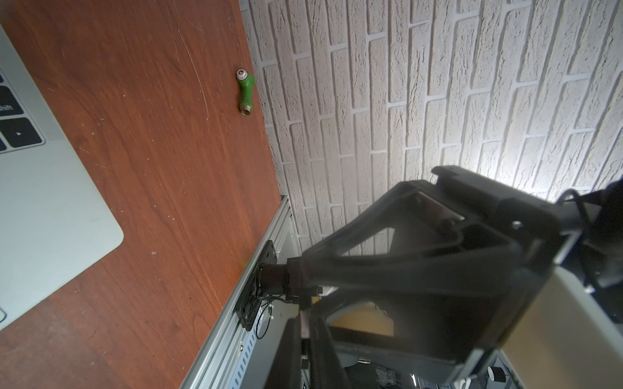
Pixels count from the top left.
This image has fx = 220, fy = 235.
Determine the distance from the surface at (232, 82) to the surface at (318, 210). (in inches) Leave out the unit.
17.1
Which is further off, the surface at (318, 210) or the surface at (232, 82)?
surface at (318, 210)
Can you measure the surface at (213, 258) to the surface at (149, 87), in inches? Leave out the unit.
9.4
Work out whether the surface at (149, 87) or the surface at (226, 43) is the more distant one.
surface at (226, 43)
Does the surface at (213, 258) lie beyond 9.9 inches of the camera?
Yes
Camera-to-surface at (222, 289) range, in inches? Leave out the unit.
14.7
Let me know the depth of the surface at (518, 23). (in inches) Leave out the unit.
17.6
